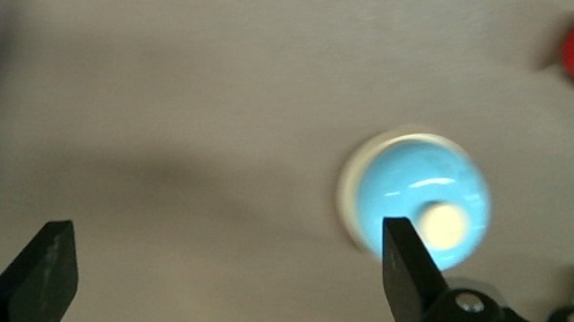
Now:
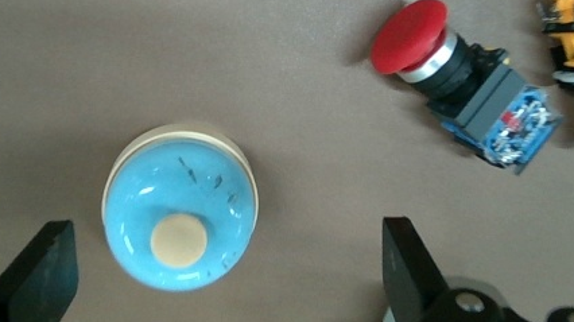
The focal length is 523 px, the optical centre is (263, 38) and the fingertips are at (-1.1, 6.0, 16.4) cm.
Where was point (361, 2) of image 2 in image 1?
[546, 15]
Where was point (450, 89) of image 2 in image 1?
out of view
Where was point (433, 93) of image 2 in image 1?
out of view
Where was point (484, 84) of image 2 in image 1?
out of view
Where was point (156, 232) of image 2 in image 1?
[424, 219]
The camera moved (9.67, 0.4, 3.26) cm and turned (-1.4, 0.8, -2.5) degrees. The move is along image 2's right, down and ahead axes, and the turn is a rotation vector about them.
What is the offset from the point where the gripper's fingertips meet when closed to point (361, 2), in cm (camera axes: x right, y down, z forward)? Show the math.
Same point in image 1: (546, 15)
Lens distortion: small
Without the rotation = (546, 15) rotated by (1.4, -0.8, 2.5) degrees = (538, 15)
Shift in x = 538 − 361 = 177 px
Pixels from centre = 538 − 263 = 275 px
Depth = (focal length × move right − pixels from centre × move ahead) / shift = (523 × 9.67 − 275 × 3.26) / 177 = (5057.41 − 896.5) / 177 = 4160.91 / 177 = 23.5 cm
Right of the camera = (x − centre x) × depth / focal length = (361 − 263) × 23.5 / 523 = 4.4 cm
Down from the camera = (y − centre y) × depth / focal length = (2 − 38) × 23.5 / 523 = -1.6 cm
Offset = (right, down, depth) − fingertips = (4.4, -1.6, 23.5) − (-1.1, 6.0, 16.4) = (5.5, -7.6, 7.1) cm
Between the fingers? no
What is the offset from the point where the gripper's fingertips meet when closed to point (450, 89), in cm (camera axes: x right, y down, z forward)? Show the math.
Same point in image 1: out of view, so can't triangulate
Estimated depth ≈ 20.9 cm
Right of the camera = (x − centre x) × depth / focal length = (450 − 263) × 20.9 / 523 = 7.5 cm
Down from the camera = (y − centre y) × depth / focal length = (89 − 38) × 20.9 / 523 = 2.0 cm
Offset = (right, down, depth) − fingertips = (7.5, 2.0, 20.9) − (-1.1, 6.0, 16.4) = (8.6, -4.0, 4.5) cm
Between the fingers? no
